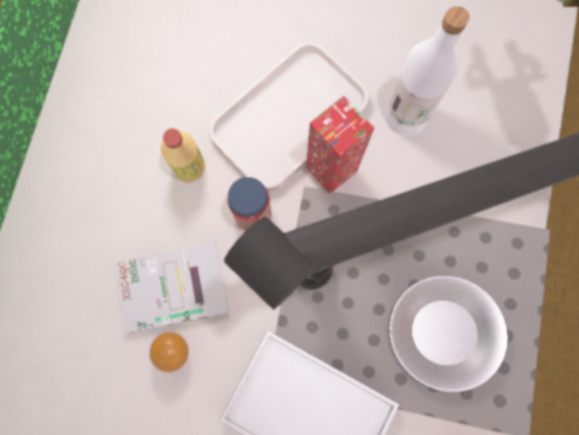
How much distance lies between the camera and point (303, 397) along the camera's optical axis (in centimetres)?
85.7

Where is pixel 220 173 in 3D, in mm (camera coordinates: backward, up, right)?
(-950, 80, -129)

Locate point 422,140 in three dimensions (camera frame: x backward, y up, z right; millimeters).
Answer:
(-962, 137, 237)

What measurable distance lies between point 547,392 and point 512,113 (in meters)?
0.934

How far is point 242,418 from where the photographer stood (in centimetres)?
84.9

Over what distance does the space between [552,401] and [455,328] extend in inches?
33.63

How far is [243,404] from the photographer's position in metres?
0.854

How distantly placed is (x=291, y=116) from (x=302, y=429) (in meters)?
0.547

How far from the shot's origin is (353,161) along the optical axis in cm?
84.5

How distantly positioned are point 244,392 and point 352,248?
0.515 meters

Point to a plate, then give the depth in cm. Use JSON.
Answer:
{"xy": [448, 333], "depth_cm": 88.0}

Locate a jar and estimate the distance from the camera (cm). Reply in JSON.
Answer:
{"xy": [248, 202], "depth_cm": 81.0}

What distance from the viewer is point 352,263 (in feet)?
2.986

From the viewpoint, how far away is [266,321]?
889mm

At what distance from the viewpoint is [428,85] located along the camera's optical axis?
30.75 inches

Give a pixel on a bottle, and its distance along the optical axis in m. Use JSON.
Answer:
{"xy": [427, 75], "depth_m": 0.769}

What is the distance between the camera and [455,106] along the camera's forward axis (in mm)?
976
